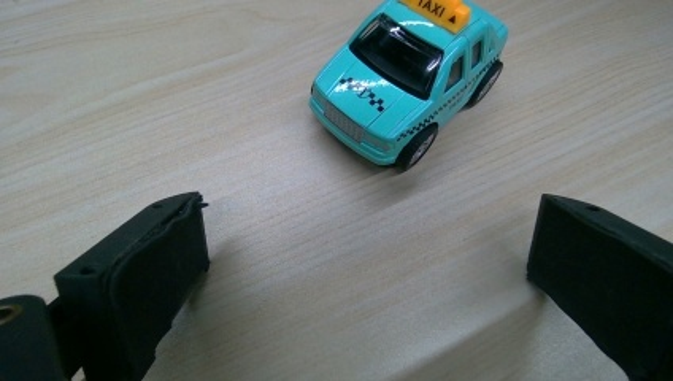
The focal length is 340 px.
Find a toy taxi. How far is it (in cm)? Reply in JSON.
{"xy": [408, 75], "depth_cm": 10.1}
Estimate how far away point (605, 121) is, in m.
0.127
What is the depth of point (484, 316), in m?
0.098
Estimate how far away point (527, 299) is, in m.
0.100
